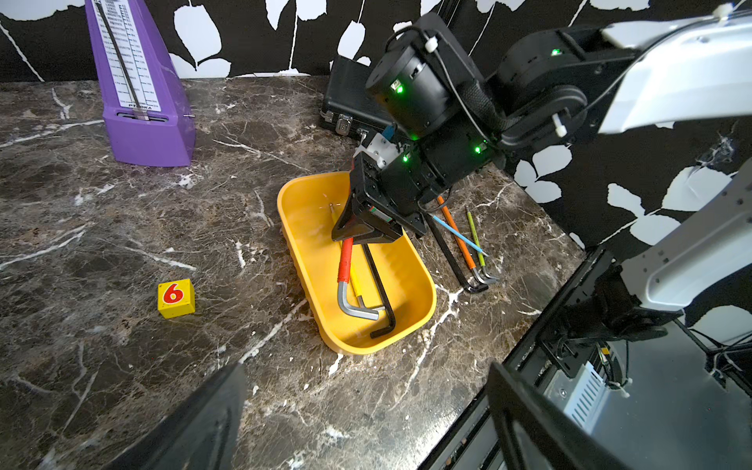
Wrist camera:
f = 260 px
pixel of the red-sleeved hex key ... (346, 261)
